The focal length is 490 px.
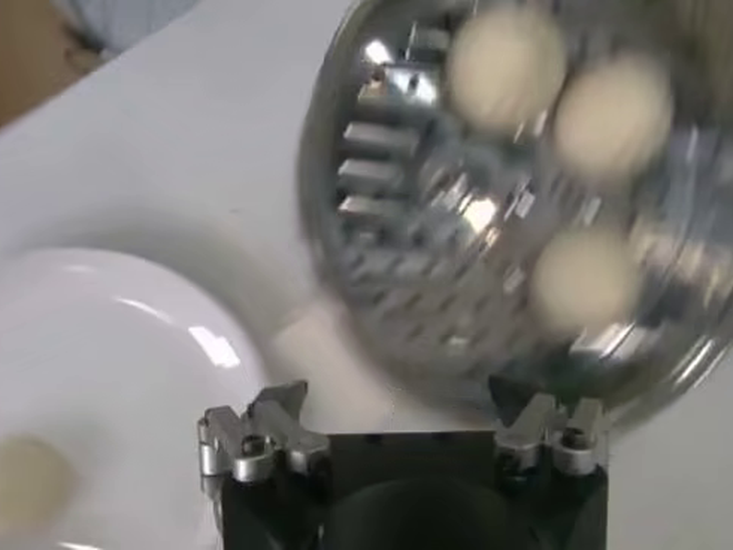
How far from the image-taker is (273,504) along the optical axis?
13.7cm

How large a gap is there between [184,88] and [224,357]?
0.241 m

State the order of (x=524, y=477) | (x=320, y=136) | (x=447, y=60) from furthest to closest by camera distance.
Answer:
1. (x=447, y=60)
2. (x=320, y=136)
3. (x=524, y=477)

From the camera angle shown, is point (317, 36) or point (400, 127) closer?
point (400, 127)

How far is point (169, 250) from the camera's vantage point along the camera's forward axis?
0.453 meters

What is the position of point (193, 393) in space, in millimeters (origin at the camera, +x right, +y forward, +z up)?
(-162, 465, -111)

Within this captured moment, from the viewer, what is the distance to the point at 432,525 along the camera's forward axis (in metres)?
0.124

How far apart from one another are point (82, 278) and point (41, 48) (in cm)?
93.6

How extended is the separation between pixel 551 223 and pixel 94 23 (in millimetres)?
909

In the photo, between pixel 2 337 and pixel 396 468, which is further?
pixel 2 337

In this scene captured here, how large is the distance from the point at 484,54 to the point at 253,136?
24.0 cm

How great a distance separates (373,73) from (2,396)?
42.2cm

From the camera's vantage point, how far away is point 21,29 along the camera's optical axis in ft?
3.530

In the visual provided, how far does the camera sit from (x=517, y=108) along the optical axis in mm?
295

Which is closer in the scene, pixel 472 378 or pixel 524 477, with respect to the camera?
pixel 524 477

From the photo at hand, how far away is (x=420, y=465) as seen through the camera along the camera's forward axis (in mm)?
151

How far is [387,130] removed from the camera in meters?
0.320

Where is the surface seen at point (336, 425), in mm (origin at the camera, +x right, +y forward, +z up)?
(-30, 496, -152)

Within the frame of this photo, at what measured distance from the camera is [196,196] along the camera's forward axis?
1.481 feet

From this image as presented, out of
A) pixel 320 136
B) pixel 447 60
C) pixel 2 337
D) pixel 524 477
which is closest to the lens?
pixel 524 477

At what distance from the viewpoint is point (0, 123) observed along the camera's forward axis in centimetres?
109.1

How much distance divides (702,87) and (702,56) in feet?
0.070

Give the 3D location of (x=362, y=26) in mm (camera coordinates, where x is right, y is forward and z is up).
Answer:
(-2, 248, 125)
